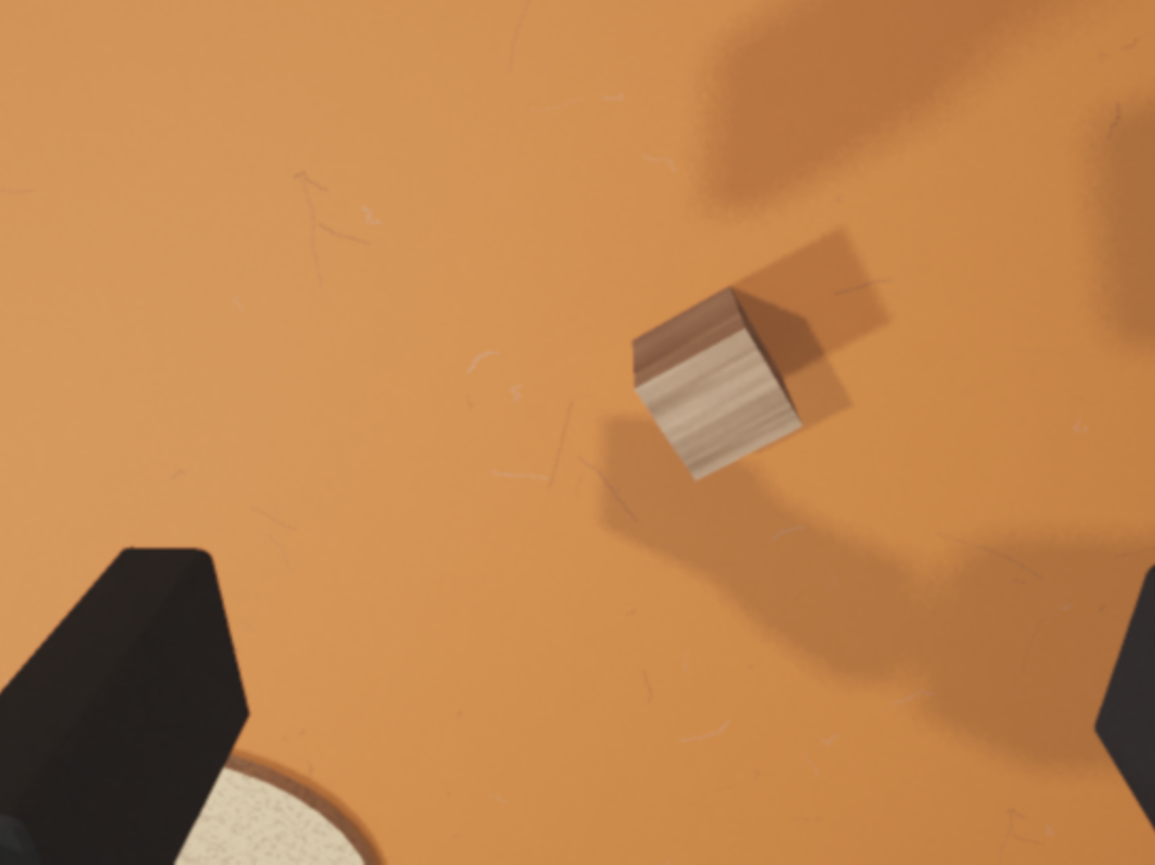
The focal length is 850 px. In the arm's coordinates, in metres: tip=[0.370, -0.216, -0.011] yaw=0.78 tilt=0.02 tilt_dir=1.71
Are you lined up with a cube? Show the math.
Cube: at (712, 384)
Spot straight below the gripper: (653, 411)
Gap right in the picture ≈ 0.010 m
Gap up in the picture ≈ 0.006 m
Picture right, in the arm's axes = (cos(yaw), sin(yaw)) = (cos(0.78), sin(0.78)) = (0.711, 0.703)
Picture up, in the arm's axes = (-sin(yaw), cos(yaw)) = (-0.703, 0.711)
Move = gap right · picture right + gap up · picture up = 0.010 · (0.711, 0.703) + 0.006 · (-0.703, 0.711) = (0.003, 0.011) m
Target = tip + move = (0.370, -0.216) + (0.003, 0.011) = (0.373, -0.205) m
Length of the move = √(0.003² + 0.011²) = 0.011 m
Lined up (within 0.02 m)? 0.011 < 0.02, so yes
